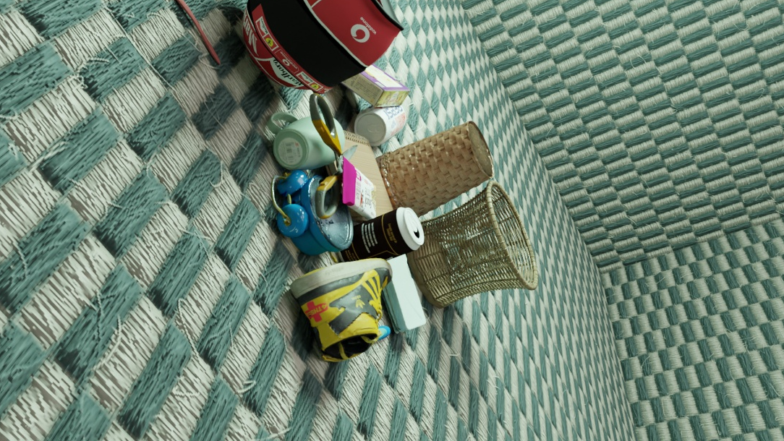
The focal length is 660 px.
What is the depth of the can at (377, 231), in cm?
106.0
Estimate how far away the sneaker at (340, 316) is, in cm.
95.8
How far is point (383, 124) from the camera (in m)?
1.307
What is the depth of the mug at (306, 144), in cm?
102.5
